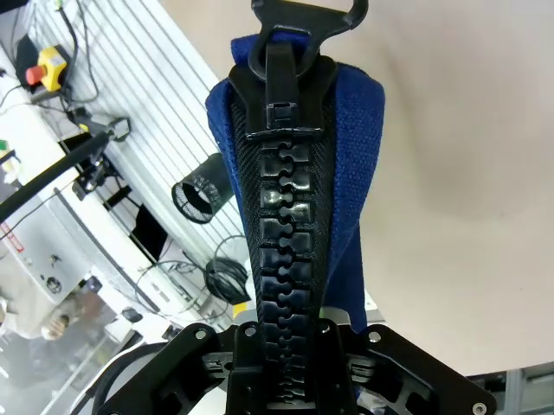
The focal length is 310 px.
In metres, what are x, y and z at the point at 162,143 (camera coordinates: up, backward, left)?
(0.132, -0.555, 0.215)

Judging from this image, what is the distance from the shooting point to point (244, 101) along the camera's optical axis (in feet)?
0.27

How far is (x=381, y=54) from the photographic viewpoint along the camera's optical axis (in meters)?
0.21

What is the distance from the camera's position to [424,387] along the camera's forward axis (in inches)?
2.94

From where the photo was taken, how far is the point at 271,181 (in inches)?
3.04

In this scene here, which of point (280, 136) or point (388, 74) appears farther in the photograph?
point (388, 74)

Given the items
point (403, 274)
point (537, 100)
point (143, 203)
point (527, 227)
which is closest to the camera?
point (537, 100)

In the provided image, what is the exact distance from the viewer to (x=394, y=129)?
0.23 meters

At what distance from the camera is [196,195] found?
0.48 m

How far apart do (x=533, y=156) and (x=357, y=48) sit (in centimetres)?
16.4

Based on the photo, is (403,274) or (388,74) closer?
(388,74)

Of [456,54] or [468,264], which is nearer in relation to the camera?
[456,54]

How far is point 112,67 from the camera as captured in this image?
0.50 metres

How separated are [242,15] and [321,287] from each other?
24.2cm

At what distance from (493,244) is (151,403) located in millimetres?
293

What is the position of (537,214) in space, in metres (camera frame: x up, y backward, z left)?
(-0.001, -0.209, -0.226)

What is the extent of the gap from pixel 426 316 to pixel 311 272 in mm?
316

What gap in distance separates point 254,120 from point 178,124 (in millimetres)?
482

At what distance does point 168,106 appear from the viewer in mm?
499

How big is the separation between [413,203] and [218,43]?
0.23 meters

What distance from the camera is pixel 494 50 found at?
164 millimetres

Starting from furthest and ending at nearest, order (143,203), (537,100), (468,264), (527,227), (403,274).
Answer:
(143,203) > (403,274) > (468,264) > (527,227) > (537,100)

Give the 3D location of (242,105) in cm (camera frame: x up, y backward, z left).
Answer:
(3.0, -8.5, 1.0)
